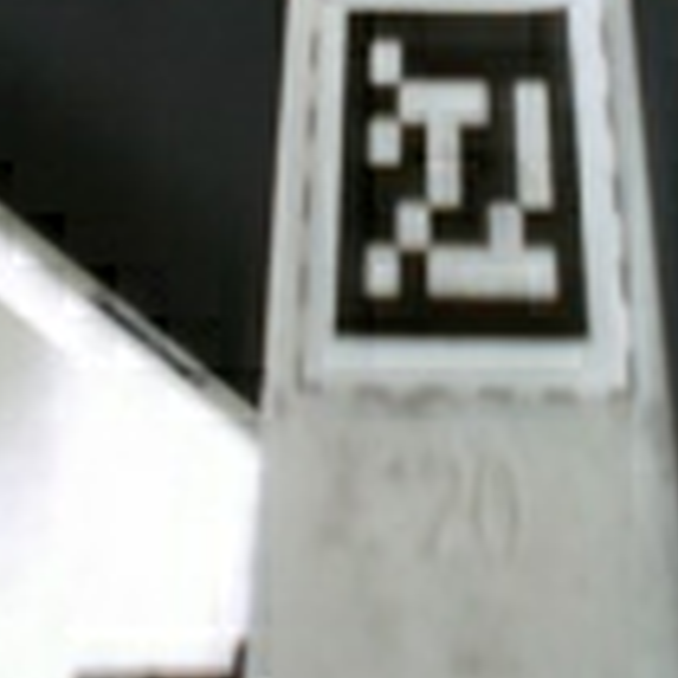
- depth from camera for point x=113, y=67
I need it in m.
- 0.222 metres
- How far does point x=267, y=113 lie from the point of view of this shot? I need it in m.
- 0.222 metres
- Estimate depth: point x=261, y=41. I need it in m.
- 0.222 metres
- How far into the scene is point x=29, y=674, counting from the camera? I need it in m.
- 0.221 metres
